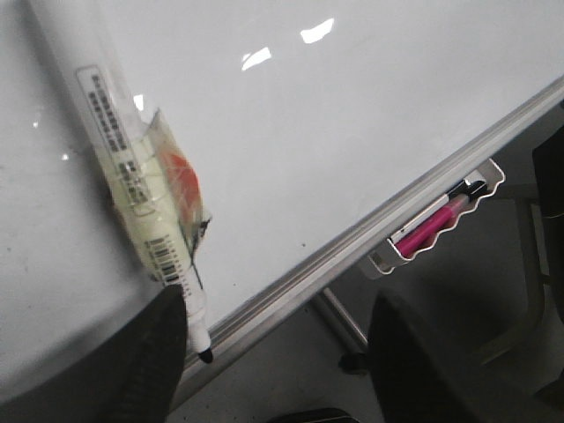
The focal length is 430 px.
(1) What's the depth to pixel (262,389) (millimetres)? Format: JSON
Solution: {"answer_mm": 1035}
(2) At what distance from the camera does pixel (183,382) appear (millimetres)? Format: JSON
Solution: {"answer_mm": 175}
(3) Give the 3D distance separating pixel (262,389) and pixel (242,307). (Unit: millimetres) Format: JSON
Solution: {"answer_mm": 938}
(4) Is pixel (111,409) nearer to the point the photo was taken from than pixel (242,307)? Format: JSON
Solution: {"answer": true}
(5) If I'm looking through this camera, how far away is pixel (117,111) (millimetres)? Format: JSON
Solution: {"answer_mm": 132}
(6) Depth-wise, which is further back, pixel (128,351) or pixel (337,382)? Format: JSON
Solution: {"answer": "pixel (337,382)"}
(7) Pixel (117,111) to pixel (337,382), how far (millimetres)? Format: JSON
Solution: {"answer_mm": 1102}
